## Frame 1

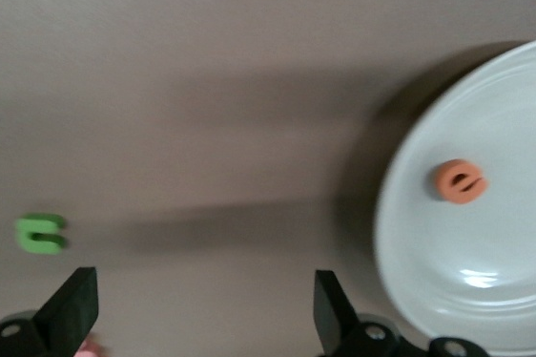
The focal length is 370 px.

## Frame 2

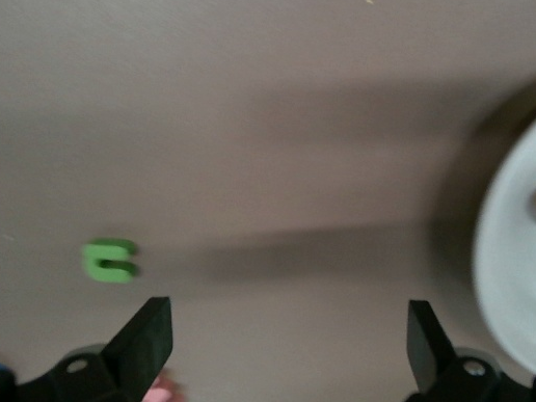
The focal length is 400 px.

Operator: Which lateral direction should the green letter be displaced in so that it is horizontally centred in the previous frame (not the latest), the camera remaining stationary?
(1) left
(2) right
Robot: (2) right
